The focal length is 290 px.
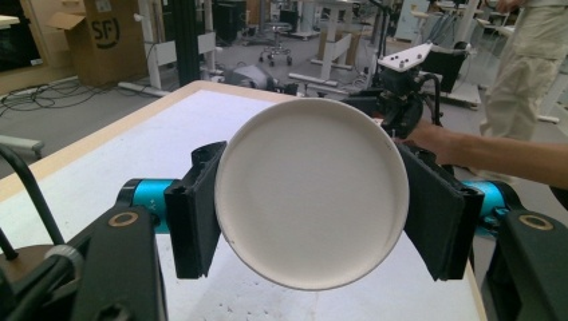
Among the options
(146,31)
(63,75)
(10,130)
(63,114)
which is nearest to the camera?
(10,130)

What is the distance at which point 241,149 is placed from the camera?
89 millimetres

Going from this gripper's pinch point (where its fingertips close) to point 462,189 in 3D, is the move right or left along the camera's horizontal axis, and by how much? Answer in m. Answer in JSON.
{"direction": "right", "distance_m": 0.037}

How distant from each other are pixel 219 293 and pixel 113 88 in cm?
248.4

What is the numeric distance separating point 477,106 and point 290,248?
3.021m

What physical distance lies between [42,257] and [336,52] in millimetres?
2814

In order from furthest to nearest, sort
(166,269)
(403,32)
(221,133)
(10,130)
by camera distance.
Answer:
(403,32) → (10,130) → (221,133) → (166,269)

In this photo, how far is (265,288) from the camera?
26.2 cm

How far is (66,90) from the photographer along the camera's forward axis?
2.173m

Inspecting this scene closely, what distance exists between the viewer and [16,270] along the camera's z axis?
0.244m

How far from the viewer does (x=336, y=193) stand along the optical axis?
8.8 centimetres

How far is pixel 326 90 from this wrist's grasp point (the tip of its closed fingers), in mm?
2508

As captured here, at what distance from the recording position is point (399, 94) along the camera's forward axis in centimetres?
38.3

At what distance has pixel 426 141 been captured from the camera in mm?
403

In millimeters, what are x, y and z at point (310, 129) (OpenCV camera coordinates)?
(8, -10, 90)

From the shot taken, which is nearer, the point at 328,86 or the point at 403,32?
the point at 328,86

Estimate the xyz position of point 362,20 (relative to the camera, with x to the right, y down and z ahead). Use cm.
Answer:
(97.6, -174.6, 361.2)

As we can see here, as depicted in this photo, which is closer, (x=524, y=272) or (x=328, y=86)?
(x=524, y=272)

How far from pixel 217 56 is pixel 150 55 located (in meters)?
1.301

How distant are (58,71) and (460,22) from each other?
3665mm

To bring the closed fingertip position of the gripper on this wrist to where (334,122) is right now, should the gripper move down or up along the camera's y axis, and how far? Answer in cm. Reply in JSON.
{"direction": "up", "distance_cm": 1.9}

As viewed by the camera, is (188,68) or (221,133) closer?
(221,133)

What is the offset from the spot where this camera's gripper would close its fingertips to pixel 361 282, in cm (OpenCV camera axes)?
(6.3, 10.9, 16.1)

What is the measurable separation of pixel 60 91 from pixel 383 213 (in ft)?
8.924

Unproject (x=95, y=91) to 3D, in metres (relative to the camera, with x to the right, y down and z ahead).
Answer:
(-1.440, -0.526, 2.204)

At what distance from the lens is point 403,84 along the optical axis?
1.229 ft

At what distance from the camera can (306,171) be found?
89 mm
